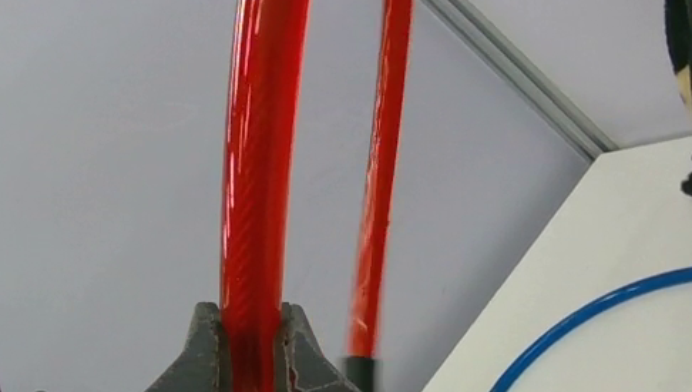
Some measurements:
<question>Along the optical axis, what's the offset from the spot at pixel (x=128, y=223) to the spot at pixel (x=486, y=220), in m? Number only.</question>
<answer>0.15</answer>
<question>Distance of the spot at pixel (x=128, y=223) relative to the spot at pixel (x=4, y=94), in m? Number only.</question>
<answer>0.21</answer>
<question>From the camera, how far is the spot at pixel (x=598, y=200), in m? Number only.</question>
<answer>0.79</answer>
